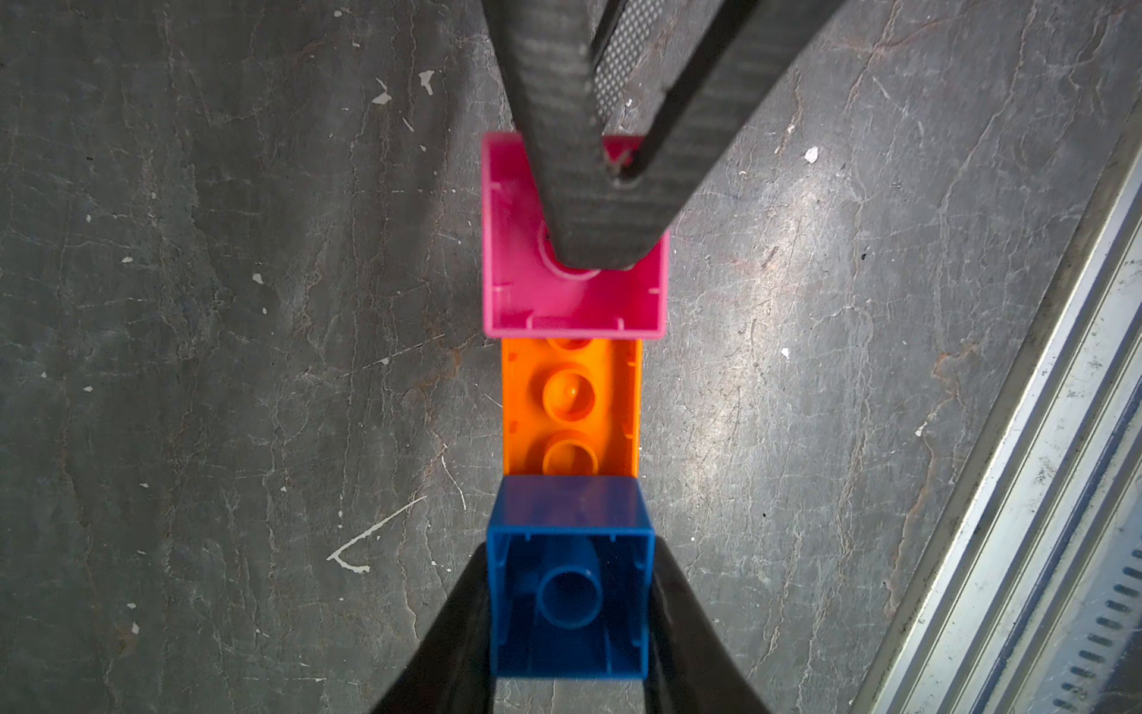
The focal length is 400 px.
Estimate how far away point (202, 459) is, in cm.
22.7
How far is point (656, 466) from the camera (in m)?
0.229
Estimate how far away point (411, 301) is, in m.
0.217
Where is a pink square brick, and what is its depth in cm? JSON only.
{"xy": [545, 298], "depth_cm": 8.4}
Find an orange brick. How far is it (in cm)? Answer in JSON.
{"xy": [573, 382], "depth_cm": 9.8}
